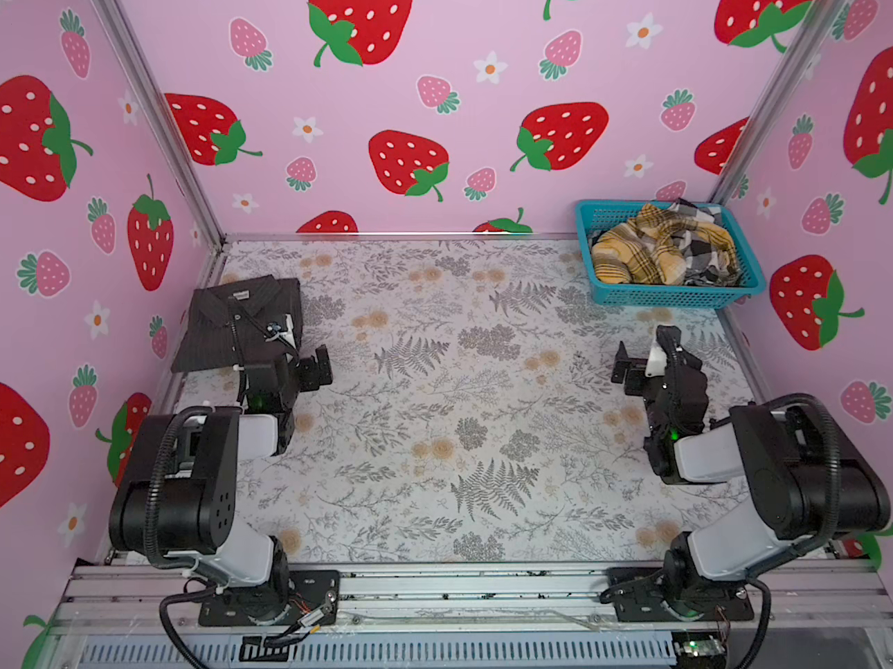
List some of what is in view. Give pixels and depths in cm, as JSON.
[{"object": "grey white plaid shirt", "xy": [705, 264], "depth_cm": 101.5}, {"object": "yellow plaid shirt", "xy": [641, 250], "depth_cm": 105.6}, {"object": "teal plastic basket", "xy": [610, 295], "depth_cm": 105.5}, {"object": "aluminium base rail", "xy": [825, 613], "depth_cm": 73.8}]
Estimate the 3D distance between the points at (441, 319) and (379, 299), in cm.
14.5
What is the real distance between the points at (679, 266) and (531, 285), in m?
0.304
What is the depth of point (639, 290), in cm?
104.1
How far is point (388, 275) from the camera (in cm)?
116.3
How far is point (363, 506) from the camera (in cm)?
84.1
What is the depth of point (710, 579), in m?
0.635
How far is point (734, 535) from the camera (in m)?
0.577
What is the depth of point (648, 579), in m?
0.729
